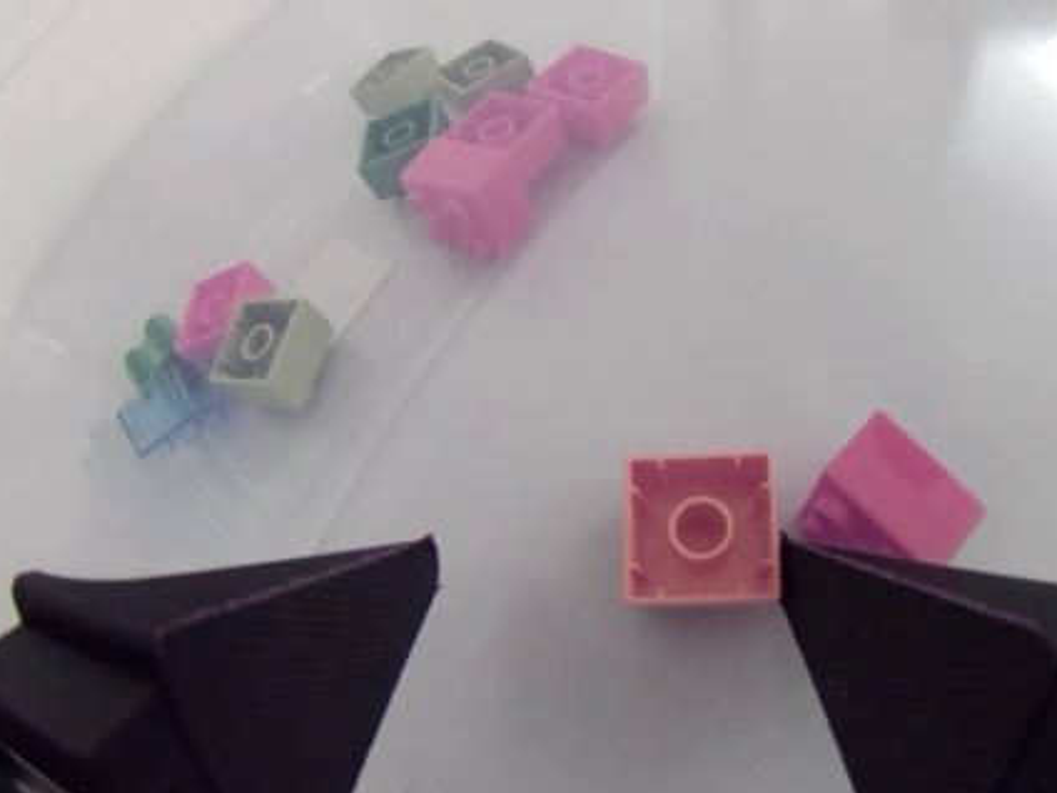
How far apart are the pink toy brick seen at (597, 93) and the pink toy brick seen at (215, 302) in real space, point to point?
157 mm

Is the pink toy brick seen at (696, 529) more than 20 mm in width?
yep

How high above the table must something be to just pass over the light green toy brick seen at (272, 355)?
25 mm

